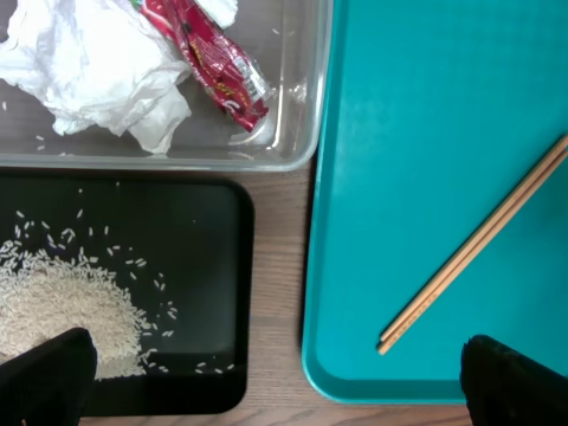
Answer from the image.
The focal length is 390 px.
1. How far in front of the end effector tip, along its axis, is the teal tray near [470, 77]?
0.264 m.
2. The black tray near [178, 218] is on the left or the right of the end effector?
Left.
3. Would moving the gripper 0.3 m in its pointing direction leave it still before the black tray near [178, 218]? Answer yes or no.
No.
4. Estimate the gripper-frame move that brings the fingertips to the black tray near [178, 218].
0.082 m to the left, 0.067 m down, 0.207 m forward.
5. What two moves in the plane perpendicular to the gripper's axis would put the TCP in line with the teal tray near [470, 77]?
0.157 m to the right, 0.035 m up.
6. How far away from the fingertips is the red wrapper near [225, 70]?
0.220 m.
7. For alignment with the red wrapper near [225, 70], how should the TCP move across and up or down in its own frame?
0.038 m to the left, 0.045 m up.
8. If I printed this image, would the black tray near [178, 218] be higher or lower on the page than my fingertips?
Higher.
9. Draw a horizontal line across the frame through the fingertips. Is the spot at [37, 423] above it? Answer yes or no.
No.
